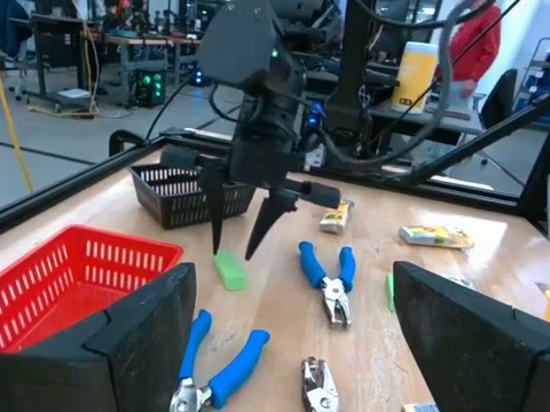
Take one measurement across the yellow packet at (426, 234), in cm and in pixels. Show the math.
Actual size ≈ 10.3 cm
Endpoints: (399, 232), (472, 239)
Apparent size = √((472 − 399)² + (239 − 232)²) = 73 px
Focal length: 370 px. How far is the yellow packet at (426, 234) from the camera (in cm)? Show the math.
Distance = focal length × actual size ÷ apparent size = 370 × 10.3 ÷ 73 = 52.2 cm
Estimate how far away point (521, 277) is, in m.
0.48
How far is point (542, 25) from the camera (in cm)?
357.1
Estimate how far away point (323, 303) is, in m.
0.37
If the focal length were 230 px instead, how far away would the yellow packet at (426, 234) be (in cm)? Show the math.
Distance = focal length × actual size ÷ apparent size = 230 × 10.3 ÷ 73 = 32.5 cm
